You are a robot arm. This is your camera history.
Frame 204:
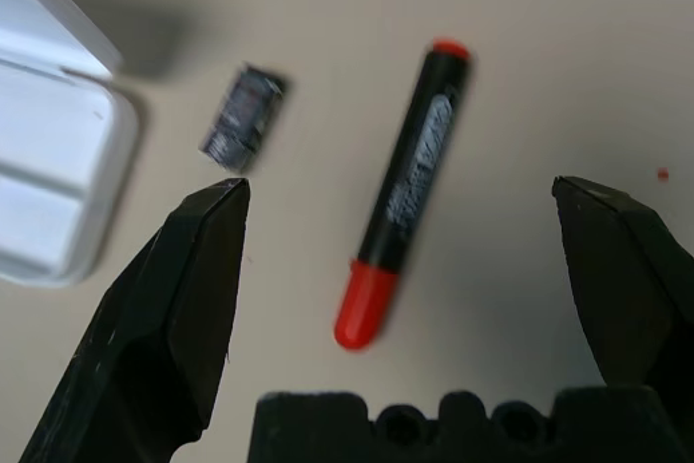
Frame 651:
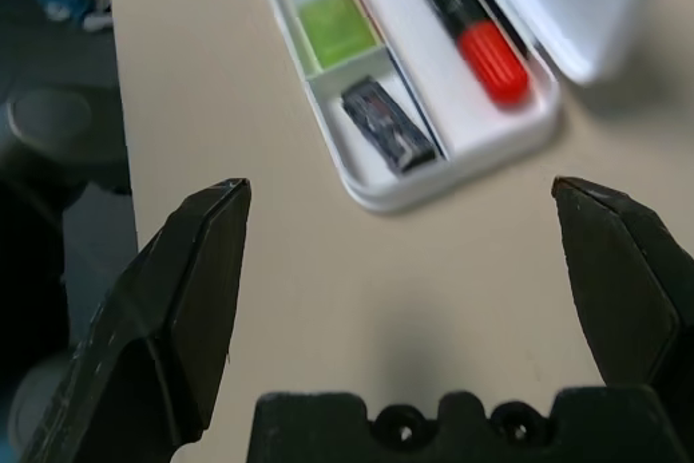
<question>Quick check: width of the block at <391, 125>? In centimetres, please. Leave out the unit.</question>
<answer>1.7</answer>
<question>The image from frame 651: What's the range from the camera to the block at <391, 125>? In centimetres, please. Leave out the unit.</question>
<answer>19.9</answer>
